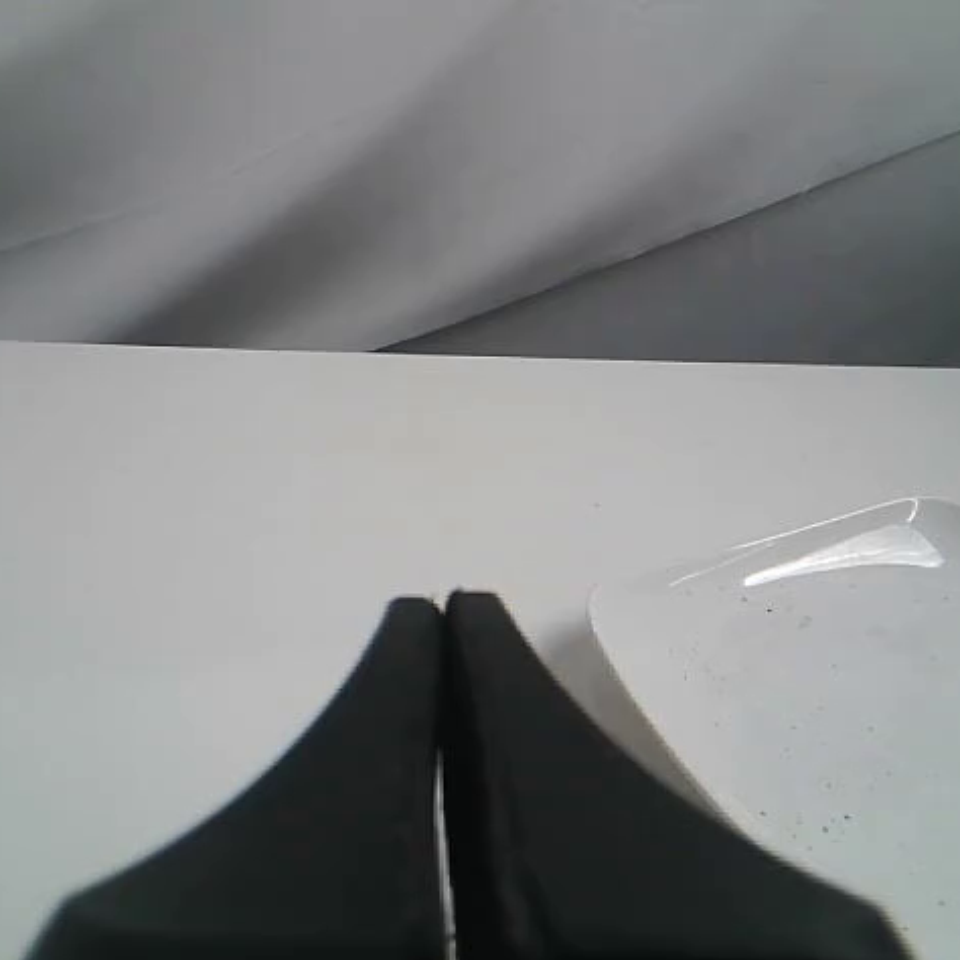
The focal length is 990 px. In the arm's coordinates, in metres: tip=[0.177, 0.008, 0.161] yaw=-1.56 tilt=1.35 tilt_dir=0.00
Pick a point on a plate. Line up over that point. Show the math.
Plate: pixel (926, 671)
Going straight down, the gripper lands: below the image
Error right in the image ~ 0.197 m
Error up in the image ~ 0.194 m
Image right, in the arm's axes = (cos(yaw), sin(yaw)) = (cos(-1.56), sin(-1.56)) = (0.011, -1.000)
Image up, in the arm's axes = (-sin(yaw), cos(yaw)) = (1.000, 0.011)
Move = error right * image right + error up * image up = 0.197 * (0.011, -1.000) + 0.194 * (1.000, 0.011) = (0.196, -0.195) m
Goal = tip + move = (0.177, 0.008) + (0.196, -0.195) = (0.373, -0.187) m
Length of the move = sqrt(0.196**2 + (-0.195)**2) = 0.276 m
Lined up to begin with (within 0.02 m)? 0.276 >= 0.02, so no
